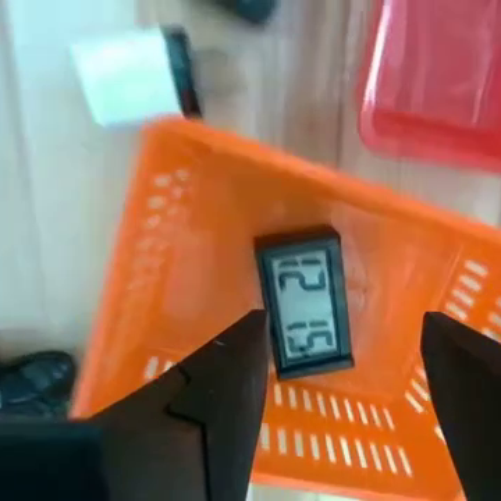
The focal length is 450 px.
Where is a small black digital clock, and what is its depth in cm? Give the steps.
Location: (309, 323)
Opposite edges: (295, 232), (320, 372)
Size in pixels = sqrt((320 - 295)^2 + (372 - 232)^2) = 142 px
Physical size ≈ 6.2 cm
Distance = focal length * physical size / size in pixels = 450 * 6.2 / 142 = 19.6 cm
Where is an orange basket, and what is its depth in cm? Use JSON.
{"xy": [178, 238], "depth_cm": 18.5}
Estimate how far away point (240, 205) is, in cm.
18.6
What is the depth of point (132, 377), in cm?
17.3
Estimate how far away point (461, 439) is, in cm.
8.5
